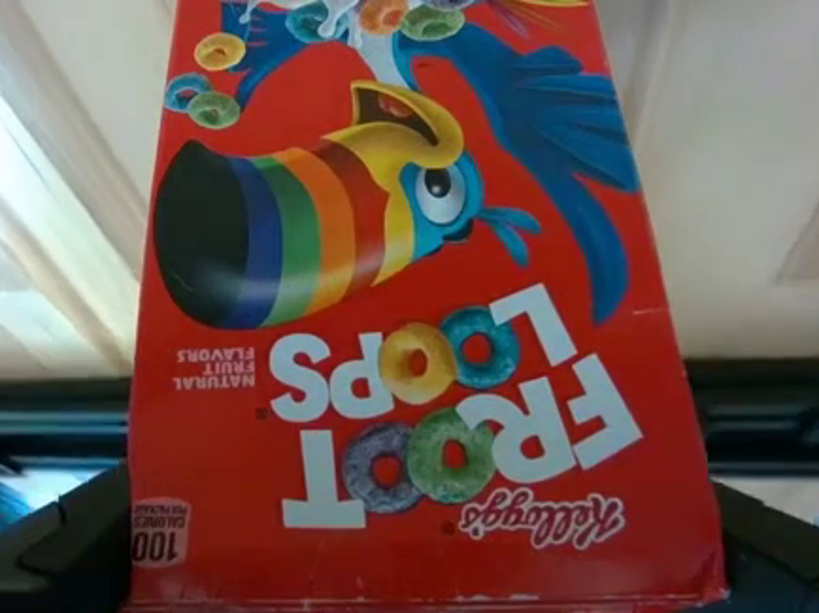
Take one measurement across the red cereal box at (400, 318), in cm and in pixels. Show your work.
Physical span ≈ 6.6 cm
Edge pixels: (140, 318), (668, 318)
Apparent span = 668 - 140 = 528 px
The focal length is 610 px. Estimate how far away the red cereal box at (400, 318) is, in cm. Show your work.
Distance from the camera = focal length · physical span / apparent span = 610 · 6.6 / 528 = 7.6 cm
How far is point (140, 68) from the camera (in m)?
0.15
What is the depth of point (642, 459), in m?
0.07
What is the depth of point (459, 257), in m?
0.08
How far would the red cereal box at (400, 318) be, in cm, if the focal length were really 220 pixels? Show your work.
Distance from the camera = focal length · physical span / apparent span = 220 · 6.6 / 528 = 2.8 cm
